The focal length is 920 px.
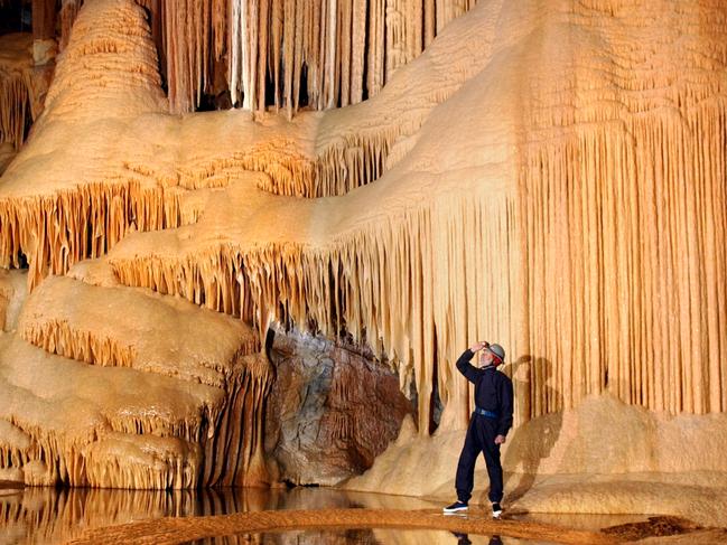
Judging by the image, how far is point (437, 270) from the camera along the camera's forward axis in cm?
938

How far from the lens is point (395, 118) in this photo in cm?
1129

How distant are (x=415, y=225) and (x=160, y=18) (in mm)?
6760

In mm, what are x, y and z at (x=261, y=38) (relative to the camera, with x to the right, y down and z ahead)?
(-1451, -3333, 13102)

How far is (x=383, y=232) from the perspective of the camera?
1022 cm

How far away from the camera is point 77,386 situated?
1076 cm

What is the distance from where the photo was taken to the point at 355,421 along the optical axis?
12805 millimetres

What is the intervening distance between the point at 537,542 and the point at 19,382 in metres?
7.58

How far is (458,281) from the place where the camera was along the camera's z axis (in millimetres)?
9086

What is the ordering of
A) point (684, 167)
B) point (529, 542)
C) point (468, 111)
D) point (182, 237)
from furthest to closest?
point (182, 237) > point (468, 111) > point (684, 167) > point (529, 542)

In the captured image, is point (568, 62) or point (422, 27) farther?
point (422, 27)

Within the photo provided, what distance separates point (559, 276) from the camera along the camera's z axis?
27.2 ft

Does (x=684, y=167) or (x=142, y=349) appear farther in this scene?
(x=142, y=349)

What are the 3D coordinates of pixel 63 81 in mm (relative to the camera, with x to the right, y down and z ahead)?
(-4518, -2883, 13852)

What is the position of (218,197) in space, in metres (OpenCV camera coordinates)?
(-1.89, -0.98, 12.05)

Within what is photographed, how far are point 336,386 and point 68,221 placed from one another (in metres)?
4.37

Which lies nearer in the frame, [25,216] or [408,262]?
[408,262]

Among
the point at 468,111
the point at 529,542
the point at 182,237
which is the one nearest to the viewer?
the point at 529,542

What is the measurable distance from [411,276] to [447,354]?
3.41 feet

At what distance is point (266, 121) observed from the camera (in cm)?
1270

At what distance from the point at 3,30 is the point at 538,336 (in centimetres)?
1456

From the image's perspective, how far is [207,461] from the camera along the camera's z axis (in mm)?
10992

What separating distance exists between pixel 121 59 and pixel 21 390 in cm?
515
